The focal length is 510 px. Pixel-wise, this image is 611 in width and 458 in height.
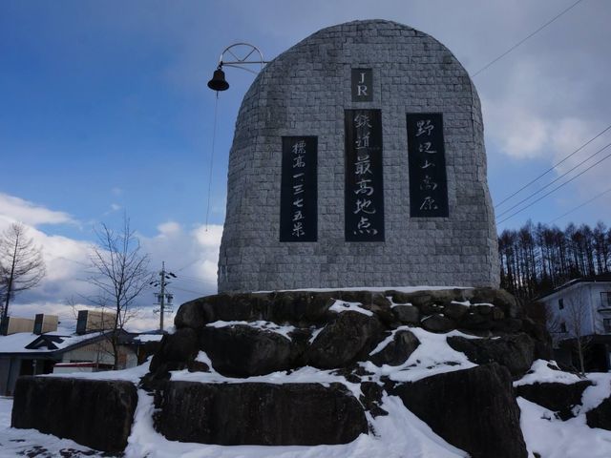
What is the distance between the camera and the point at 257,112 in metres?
11.6

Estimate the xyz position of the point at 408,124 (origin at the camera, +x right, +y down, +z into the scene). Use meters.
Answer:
(2.26, -2.31, 11.35)

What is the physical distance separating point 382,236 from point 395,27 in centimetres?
498

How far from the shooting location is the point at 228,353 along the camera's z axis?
886cm

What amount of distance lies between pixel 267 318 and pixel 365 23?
7169 mm

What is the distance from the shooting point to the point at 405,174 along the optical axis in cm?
1105

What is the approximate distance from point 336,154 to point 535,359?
5617 millimetres

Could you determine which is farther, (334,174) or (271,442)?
(334,174)

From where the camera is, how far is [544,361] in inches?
357

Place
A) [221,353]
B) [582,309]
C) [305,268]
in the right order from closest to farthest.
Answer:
[221,353], [305,268], [582,309]

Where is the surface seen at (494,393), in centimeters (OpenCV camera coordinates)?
(253, 221, 691)

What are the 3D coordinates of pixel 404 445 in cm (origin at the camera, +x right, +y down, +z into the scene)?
(133, 291, 693)

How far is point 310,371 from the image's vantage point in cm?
854

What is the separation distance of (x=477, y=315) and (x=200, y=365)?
5081 millimetres

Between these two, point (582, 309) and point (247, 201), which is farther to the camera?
point (582, 309)

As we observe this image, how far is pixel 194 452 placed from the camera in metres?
7.09

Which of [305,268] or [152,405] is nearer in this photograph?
[152,405]

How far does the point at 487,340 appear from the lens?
29.5 ft

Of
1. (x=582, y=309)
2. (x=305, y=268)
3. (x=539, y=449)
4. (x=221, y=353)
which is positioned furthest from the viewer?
(x=582, y=309)

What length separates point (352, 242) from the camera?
35.1 feet

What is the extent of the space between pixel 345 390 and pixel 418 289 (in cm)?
306

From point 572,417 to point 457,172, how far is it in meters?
5.29

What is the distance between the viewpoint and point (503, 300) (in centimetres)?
964
